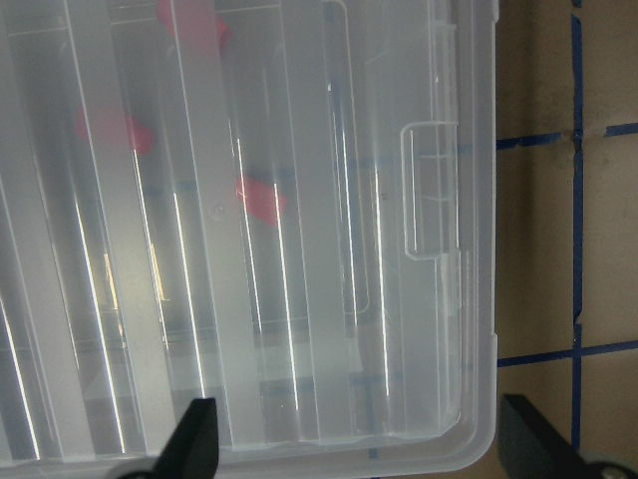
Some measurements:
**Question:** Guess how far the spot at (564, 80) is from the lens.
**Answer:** Roughly 18 inches.

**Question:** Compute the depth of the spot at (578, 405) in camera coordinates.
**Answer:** It's roughly 21 inches from the lens.

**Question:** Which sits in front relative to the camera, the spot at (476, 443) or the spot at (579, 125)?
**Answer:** The spot at (476, 443), it seems.

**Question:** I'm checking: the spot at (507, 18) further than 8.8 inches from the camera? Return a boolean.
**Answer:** True

